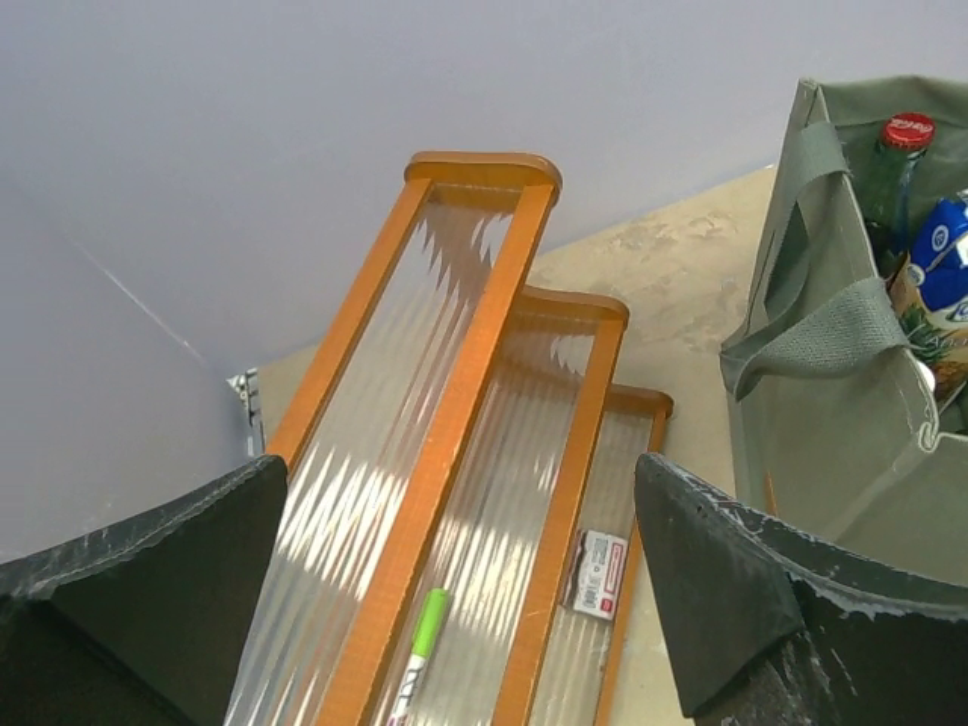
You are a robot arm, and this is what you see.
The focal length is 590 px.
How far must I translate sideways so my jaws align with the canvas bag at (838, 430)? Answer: 0.205 metres right, roughly.
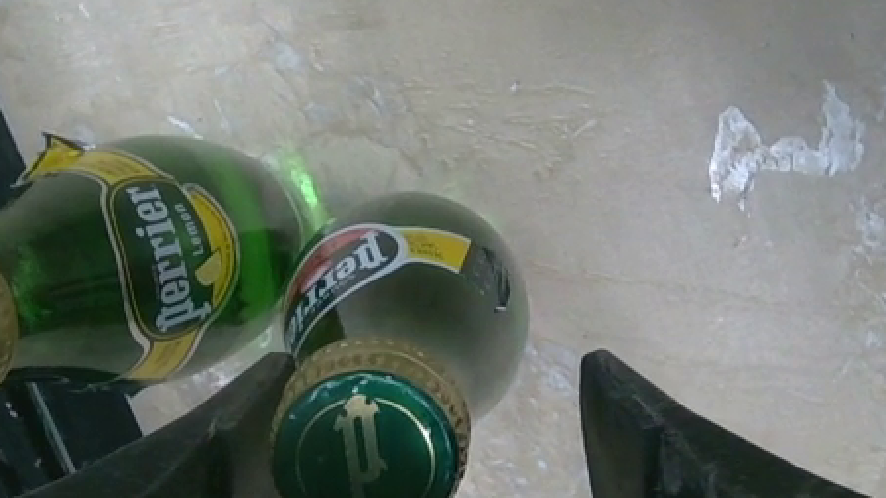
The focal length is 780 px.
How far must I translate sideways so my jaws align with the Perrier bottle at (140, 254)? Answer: 0.060 metres left, roughly.
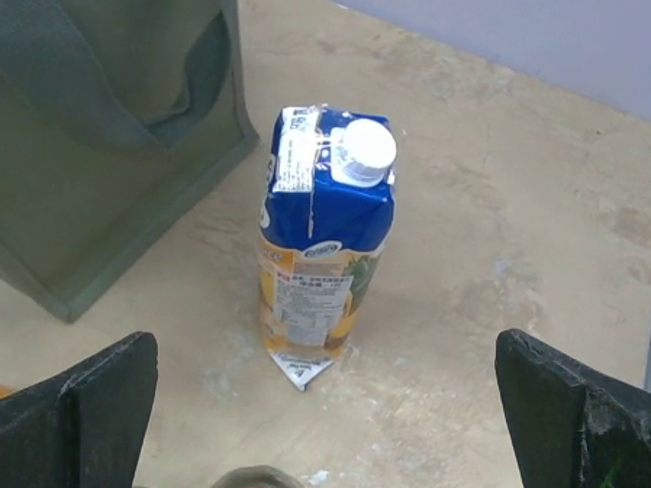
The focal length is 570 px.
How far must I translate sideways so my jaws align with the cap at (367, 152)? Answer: 0.020 metres right, roughly.
